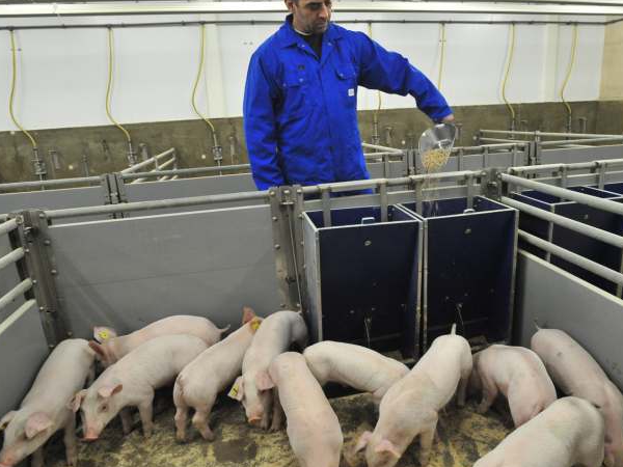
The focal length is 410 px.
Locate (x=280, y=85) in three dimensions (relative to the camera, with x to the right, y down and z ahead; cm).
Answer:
(-14, -72, 199)

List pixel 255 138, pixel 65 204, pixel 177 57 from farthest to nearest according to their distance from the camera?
pixel 177 57
pixel 65 204
pixel 255 138

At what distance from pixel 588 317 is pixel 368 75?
1.54 metres

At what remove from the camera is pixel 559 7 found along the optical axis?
419cm

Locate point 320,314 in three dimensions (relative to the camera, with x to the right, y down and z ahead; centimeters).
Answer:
(5, 35, 179)

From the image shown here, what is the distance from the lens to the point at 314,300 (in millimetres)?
1859

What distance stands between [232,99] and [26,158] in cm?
265

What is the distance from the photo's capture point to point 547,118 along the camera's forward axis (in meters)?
6.20

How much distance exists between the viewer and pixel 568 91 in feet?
20.4

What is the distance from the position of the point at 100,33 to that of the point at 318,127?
4.66 m

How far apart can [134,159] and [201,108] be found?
110cm

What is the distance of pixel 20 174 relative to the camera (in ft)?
18.1

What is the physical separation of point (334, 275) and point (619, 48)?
6763mm

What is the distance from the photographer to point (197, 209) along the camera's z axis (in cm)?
368

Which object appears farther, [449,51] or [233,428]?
[449,51]

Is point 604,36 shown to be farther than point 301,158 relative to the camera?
Yes

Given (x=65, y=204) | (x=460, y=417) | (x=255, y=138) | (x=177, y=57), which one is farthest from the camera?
(x=177, y=57)

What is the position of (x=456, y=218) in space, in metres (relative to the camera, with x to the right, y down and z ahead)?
(0.61, -0.06, 1.68)

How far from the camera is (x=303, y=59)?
1972mm

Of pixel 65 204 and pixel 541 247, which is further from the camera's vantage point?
pixel 65 204

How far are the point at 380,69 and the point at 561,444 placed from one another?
1.82 m

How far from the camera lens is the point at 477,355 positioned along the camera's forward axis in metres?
1.68

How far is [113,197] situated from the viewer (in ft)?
9.80
